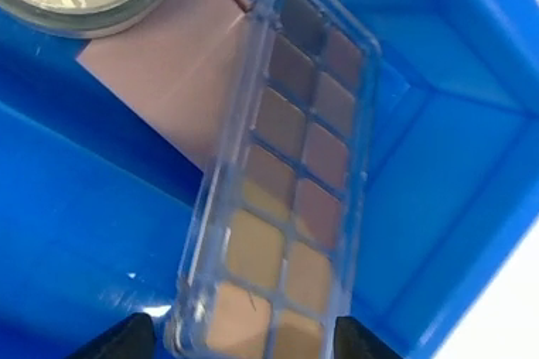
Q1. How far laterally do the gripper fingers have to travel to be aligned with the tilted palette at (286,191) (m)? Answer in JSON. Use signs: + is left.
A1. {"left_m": -0.012}

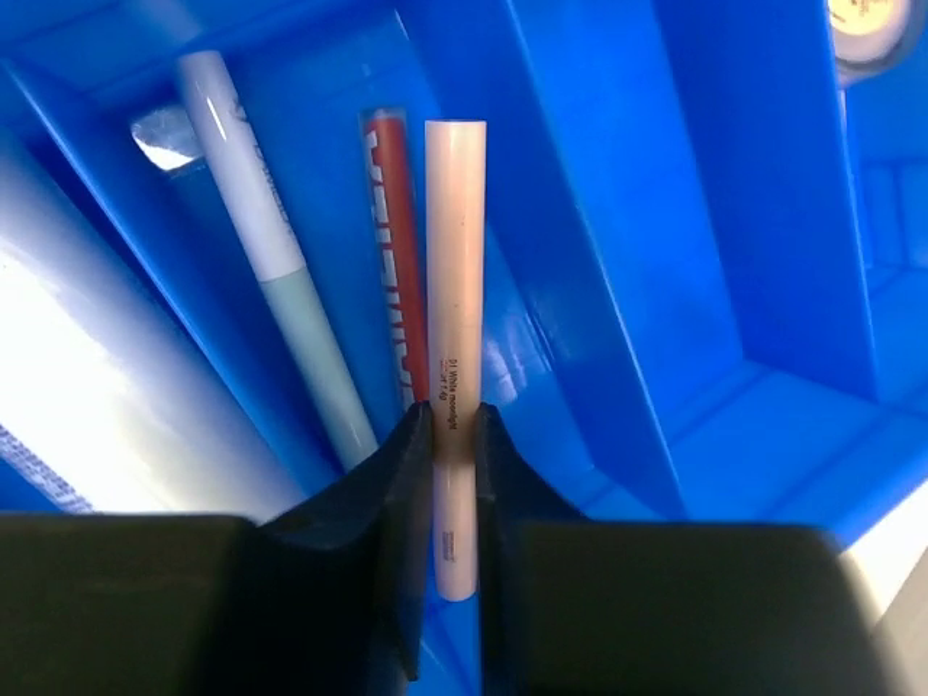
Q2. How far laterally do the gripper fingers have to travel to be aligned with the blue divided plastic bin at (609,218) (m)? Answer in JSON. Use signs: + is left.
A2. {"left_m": -0.052}

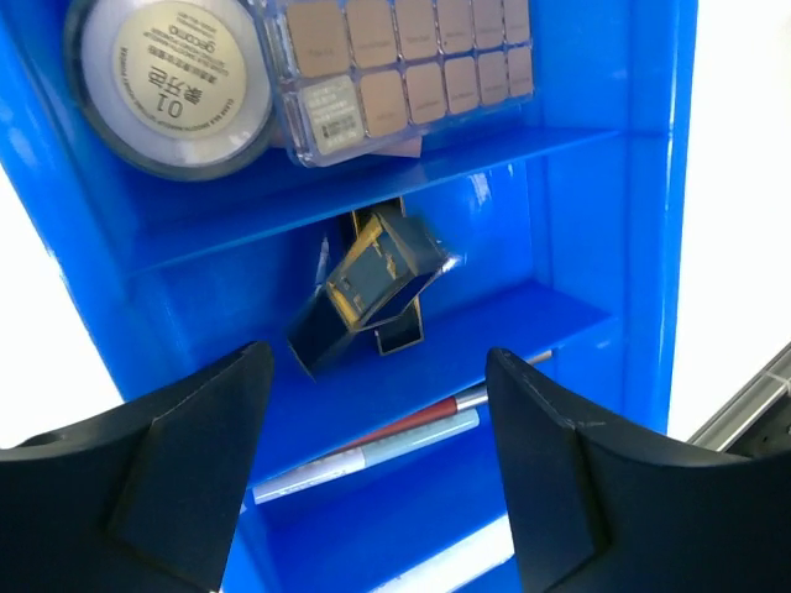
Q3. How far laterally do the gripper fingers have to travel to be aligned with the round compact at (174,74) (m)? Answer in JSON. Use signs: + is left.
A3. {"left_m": 0.058}

